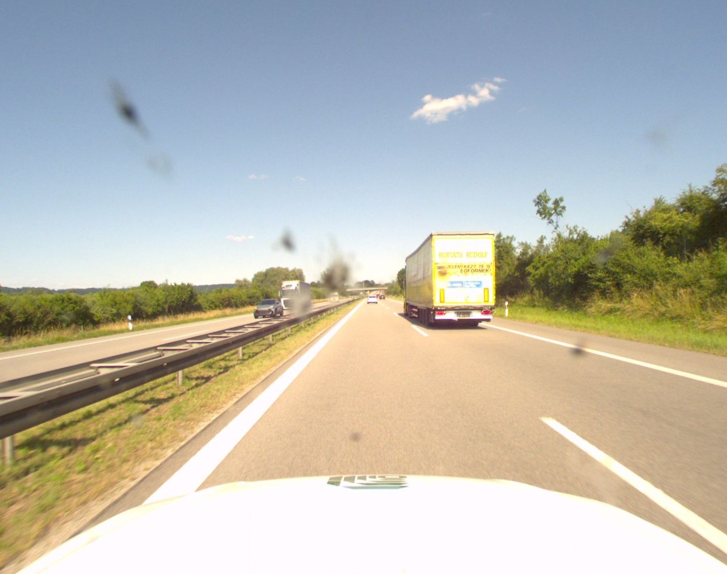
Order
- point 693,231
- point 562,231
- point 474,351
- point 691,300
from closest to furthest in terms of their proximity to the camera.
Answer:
point 474,351, point 691,300, point 693,231, point 562,231

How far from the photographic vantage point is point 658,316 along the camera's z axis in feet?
65.3

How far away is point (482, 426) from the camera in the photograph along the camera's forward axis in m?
5.53

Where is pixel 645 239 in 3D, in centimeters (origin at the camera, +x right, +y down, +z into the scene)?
(1596, -263, 2778)

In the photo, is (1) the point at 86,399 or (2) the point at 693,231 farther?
(2) the point at 693,231

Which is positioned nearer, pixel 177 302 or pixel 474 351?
pixel 474 351

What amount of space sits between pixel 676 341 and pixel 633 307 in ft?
27.8

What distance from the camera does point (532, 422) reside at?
18.6 feet

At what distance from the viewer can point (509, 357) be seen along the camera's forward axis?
445 inches

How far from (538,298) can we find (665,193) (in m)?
10.2

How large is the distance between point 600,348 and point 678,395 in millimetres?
6364

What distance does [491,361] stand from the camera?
10.8 m

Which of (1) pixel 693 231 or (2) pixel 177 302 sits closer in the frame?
(1) pixel 693 231

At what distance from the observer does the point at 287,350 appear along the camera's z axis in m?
13.4

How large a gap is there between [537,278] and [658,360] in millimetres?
26598

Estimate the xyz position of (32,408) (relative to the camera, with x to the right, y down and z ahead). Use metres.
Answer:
(-2.96, 1.07, 4.31)

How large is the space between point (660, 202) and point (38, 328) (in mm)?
43226

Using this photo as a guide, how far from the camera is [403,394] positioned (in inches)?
289

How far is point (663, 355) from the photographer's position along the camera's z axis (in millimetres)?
11452

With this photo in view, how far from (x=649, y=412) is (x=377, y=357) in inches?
258

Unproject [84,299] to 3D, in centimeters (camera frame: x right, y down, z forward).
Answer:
(-2408, 109, 4177)

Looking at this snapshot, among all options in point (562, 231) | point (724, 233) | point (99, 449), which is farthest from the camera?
point (562, 231)

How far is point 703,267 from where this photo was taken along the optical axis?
18969 millimetres
